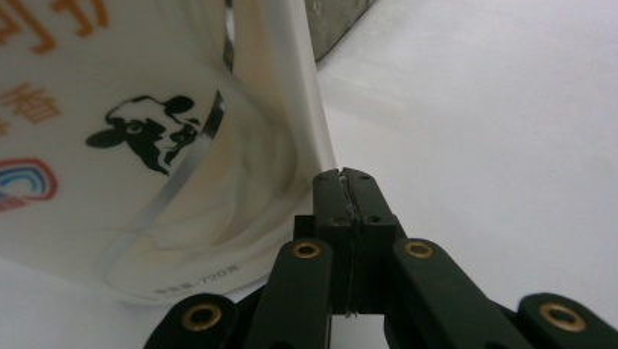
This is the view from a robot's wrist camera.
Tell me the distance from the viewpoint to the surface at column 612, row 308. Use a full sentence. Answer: The distance between the lens and the surface at column 612, row 308 is 0.113 m.
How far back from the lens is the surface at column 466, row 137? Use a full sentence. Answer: The depth at the surface at column 466, row 137 is 0.156 m.
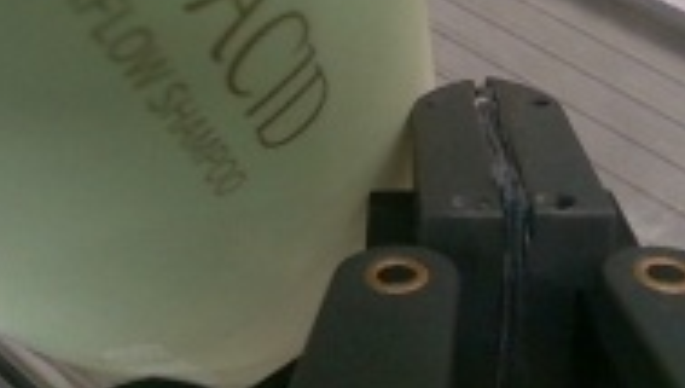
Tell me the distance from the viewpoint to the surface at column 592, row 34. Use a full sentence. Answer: The distance between the lens and the surface at column 592, row 34 is 0.194 m.
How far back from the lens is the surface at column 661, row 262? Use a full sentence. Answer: The depth at the surface at column 661, row 262 is 0.071 m.
